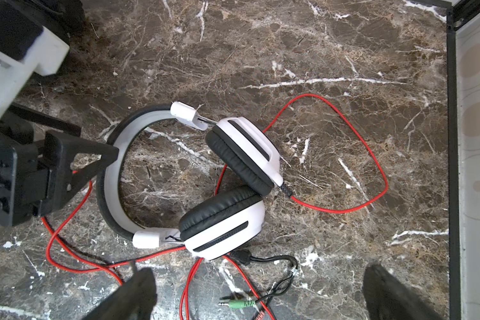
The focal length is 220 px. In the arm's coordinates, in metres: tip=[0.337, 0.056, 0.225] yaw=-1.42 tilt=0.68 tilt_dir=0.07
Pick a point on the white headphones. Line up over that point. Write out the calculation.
White headphones: at (223, 221)
Where the gripper would land: (250, 235)
Offset right in the picture ≈ -0.026 m
Offset up in the picture ≈ 0.014 m
Picture right, in the arm's axes = (cos(yaw), sin(yaw)) = (cos(-1.42), sin(-1.42)) = (0.150, -0.989)
Picture up, in the arm's axes = (-sin(yaw), cos(yaw)) = (0.989, 0.150)
Move = offset right · picture right + offset up · picture up = -0.026 · (0.150, -0.989) + 0.014 · (0.989, 0.150) = (0.010, 0.028) m
New position = tip + move = (0.337, 0.056) + (0.010, 0.028) = (0.347, 0.084) m
Distance to move = √(0.010² + 0.028²) = 0.030 m
Lined up to begin with (within 0.02 m)? 0.030 ≥ 0.02, so no
